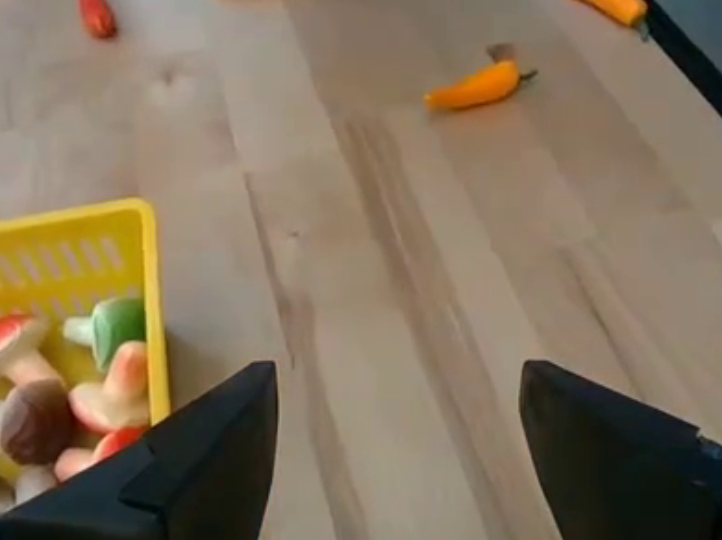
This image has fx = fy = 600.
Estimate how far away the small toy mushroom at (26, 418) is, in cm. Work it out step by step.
Real size ~ 2.6 cm
Endpoints: (13, 390), (49, 463)
Size in pixels = sqrt((49 - 13)**2 + (463 - 390)**2) = 81 px
Depth = focal length * real size / size in pixels = 600 * 2.6 / 81 = 19.3 cm
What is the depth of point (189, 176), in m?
0.276
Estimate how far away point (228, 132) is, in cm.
29.1
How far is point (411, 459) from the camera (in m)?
0.207
